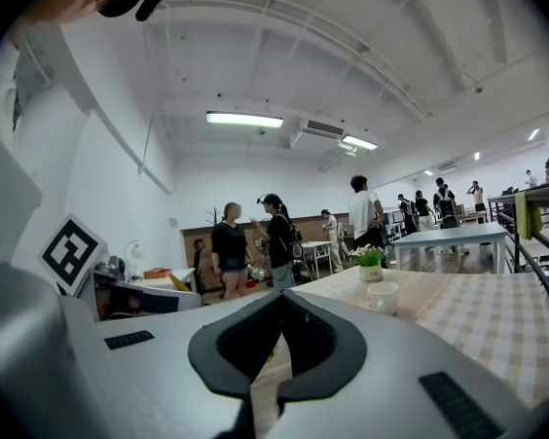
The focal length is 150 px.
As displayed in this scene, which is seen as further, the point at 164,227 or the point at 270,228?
the point at 164,227

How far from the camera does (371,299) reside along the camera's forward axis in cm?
36.9

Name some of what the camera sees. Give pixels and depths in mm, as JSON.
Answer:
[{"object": "cup", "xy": [383, 298], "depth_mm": 335}]

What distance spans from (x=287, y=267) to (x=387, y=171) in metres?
4.312

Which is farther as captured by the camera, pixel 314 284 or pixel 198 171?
pixel 198 171

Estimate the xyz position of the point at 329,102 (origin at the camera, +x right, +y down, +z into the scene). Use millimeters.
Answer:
(1026, -2224, 2254)

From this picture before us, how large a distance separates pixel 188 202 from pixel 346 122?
12.761ft

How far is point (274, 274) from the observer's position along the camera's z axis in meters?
1.517

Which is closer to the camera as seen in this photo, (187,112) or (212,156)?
(187,112)

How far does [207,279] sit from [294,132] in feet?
11.481

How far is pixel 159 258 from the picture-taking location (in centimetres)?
186.6

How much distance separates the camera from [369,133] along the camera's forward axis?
3.080 metres

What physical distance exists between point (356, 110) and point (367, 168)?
2.365 meters

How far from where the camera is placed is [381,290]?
1.343 feet

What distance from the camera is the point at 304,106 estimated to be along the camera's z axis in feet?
7.692

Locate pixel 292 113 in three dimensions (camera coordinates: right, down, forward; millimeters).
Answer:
(323, -1982, 2384)

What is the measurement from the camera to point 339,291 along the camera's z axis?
61.1 cm

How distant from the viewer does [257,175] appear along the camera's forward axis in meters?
3.375
